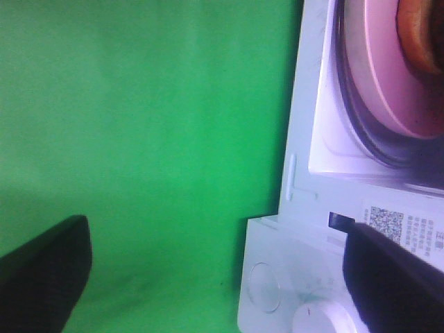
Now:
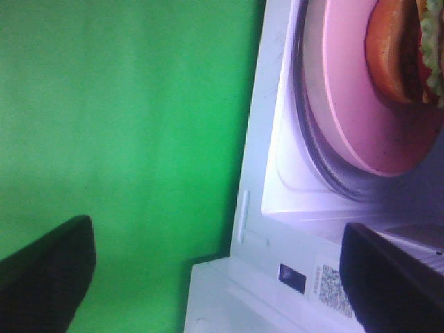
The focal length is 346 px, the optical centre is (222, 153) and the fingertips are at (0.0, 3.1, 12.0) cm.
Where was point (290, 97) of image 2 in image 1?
[332, 68]
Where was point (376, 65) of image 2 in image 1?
[408, 38]
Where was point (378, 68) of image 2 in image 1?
[410, 40]
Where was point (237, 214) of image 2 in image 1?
[285, 177]
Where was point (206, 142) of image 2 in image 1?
[255, 112]
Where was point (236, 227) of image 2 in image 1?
[284, 188]
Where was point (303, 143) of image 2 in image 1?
[344, 111]
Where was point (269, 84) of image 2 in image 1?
[313, 56]
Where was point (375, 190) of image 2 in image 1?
[408, 158]
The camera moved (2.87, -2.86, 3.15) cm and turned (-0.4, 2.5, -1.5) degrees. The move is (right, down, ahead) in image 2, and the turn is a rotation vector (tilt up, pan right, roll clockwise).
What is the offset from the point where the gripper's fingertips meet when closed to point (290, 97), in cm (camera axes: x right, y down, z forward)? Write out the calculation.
Match in image 1: (332, 68)
Lens distortion: small
Without the rotation = (332, 68) rotated by (0.4, -2.5, 1.5) degrees = (318, 69)
Shift in x = 318 - 290 = 28 px
Pixels from centre = 318 - 222 = 96 px
Depth = (focal length * move right - pixels from centre * move ahead) / shift = (346 * 2.87 - 96 * 3.15) / 28 = (993.02 - 302.4) / 28 = 690.62 / 28 = 24.7 cm
Right of the camera = (x - centre x) * depth / focal length = (290 - 222) * 24.7 / 346 = 4.9 cm
Down from the camera = (y - centre y) * depth / focal length = (97 - 153) * 24.7 / 346 = -4.0 cm
From the fingertips = (right, down, depth) - fingertips = (4.9, -4.0, 24.7) - (0.0, 3.1, 12.0) = (4.9, -7.1, 12.7) cm
If I closed now, would that point be between the fingertips? no
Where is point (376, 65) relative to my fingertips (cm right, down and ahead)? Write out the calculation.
Match in image 1: (408, 38)
Lens distortion: small
Without the rotation = (408, 38) rotated by (0.4, -2.5, 1.5) degrees = (392, 43)
Shift in y = 43 - 65 = -22 px
Pixels from centre = 43 - 153 = -110 px
Depth = (focal length * move down - pixels from centre * move ahead) / shift = (346 * (-2.86) - (-110) * 3.15) / (-22) = (-989.56 - (-346.5)) / (-22) = -643.06 / (-22) = 29.2 cm
Right of the camera = (x - centre x) * depth / focal length = (376 - 222) * 29.2 / 346 = 13.0 cm
Down from the camera = (y - centre y) * depth / focal length = (65 - 153) * 29.2 / 346 = -7.4 cm
From the fingertips = (right, down, depth) - fingertips = (13.0, -7.4, 29.2) - (0.0, 3.1, 12.0) = (13.0, -10.5, 17.2) cm
If I closed now, would that point be between the fingertips? no
